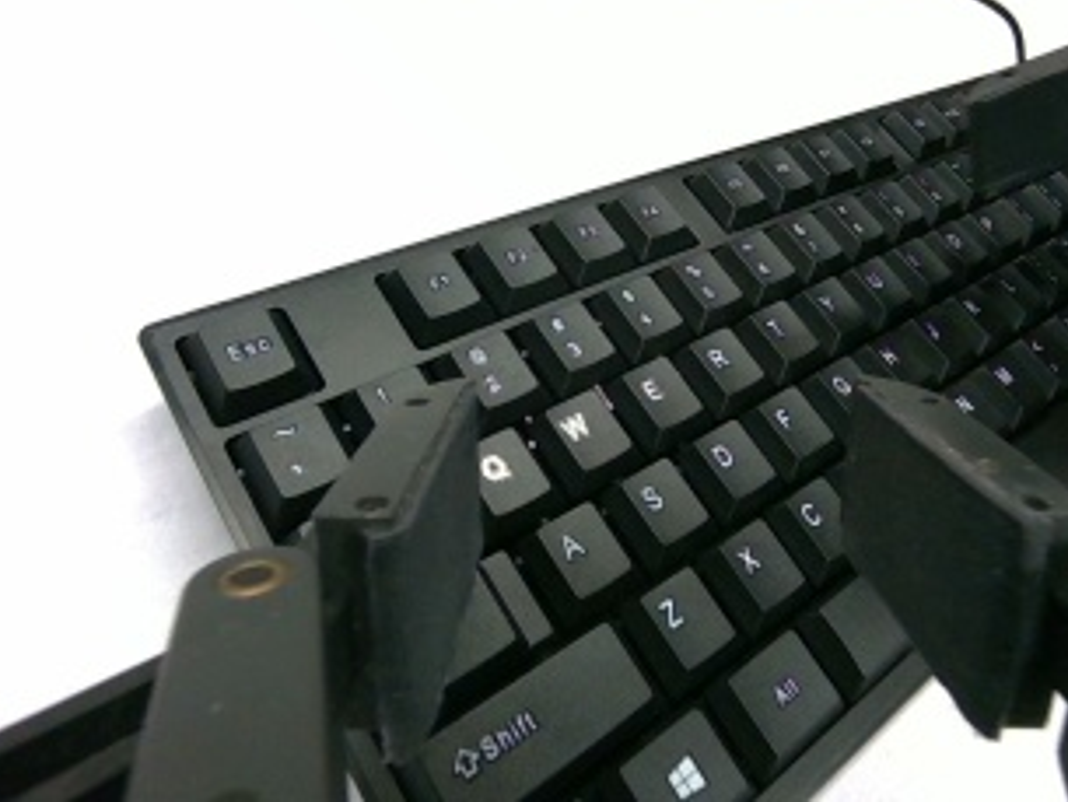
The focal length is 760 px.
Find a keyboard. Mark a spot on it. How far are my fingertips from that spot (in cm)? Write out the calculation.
Where the fingertips would meet: at (671, 425), depth: about 11.2 cm
Keyboard: at (667, 316), depth: about 16.3 cm
Ahead = object depth - fingertip depth = 16.3 - 11.2 = 5.1 cm
Right of the fingertips: about 0.4 cm
Down from the fingertips: about -2.0 cm
Straight-line distance = sqrt(ahead^2 + right^2 + down^2) = sqrt(5.1^2 + 0.4^2 + (-2.0)^2) = 5.5 cm
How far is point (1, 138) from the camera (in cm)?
16.6
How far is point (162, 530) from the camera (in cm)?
13.2
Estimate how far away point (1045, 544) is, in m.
0.066
